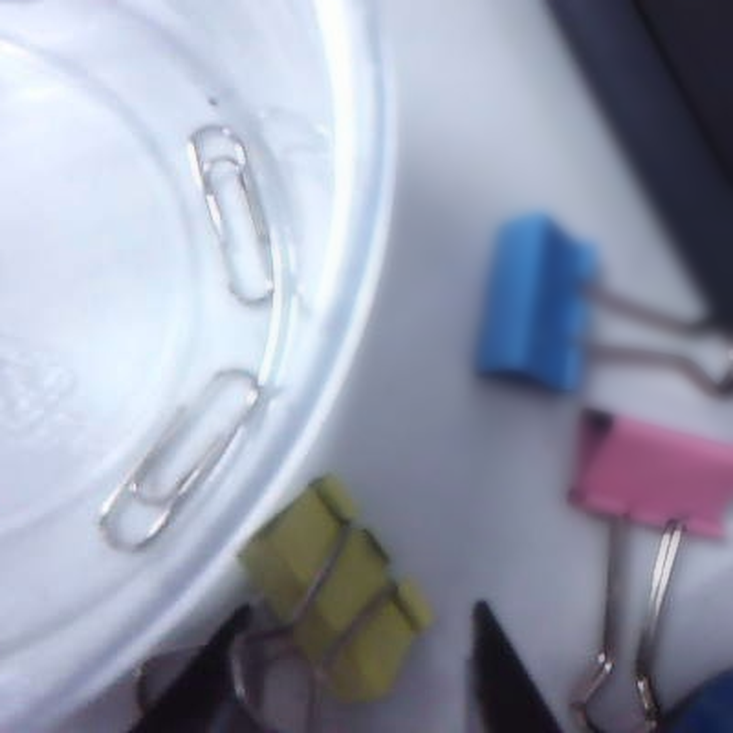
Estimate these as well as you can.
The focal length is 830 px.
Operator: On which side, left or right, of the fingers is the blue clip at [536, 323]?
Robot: Right.
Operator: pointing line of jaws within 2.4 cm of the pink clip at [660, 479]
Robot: no
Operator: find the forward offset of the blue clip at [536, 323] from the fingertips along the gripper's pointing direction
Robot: About 4.5 cm.
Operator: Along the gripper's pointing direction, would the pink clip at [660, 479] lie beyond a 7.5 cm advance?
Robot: no
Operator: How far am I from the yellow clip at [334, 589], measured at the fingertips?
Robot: About 1.7 cm straight-line.
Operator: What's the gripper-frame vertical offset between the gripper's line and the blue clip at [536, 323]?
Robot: You need 1.1 cm up.
